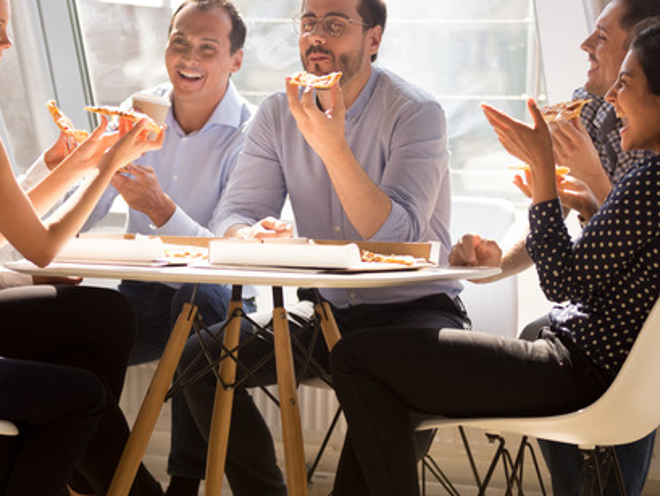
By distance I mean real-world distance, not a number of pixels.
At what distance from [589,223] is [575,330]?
21 centimetres

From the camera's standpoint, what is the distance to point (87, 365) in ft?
10.0

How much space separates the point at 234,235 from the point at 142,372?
97 centimetres

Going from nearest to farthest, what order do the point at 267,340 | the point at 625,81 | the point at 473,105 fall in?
the point at 625,81
the point at 267,340
the point at 473,105

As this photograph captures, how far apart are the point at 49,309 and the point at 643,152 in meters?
1.35

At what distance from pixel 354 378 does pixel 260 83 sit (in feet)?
6.25

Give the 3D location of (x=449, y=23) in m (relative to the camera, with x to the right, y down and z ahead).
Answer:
(0.35, -0.67, 4.29)

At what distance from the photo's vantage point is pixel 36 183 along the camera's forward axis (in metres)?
3.16

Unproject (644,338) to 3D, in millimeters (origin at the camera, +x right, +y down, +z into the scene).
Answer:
(547, 158, 2538)

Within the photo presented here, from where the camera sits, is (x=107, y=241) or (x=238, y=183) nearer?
(x=107, y=241)

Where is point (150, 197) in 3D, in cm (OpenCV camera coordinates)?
(-41, -12, 328)

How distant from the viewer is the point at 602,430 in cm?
260

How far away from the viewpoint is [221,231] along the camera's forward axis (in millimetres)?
3426

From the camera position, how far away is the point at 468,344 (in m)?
2.70

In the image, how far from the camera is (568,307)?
111 inches

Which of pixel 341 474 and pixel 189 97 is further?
pixel 189 97

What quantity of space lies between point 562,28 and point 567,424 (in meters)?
1.55

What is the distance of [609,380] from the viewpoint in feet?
8.80

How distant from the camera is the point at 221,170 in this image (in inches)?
147

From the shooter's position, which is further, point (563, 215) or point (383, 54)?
point (383, 54)

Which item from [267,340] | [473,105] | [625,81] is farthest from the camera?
[473,105]

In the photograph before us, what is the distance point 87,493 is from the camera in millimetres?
3040

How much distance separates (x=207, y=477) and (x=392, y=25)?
173 cm
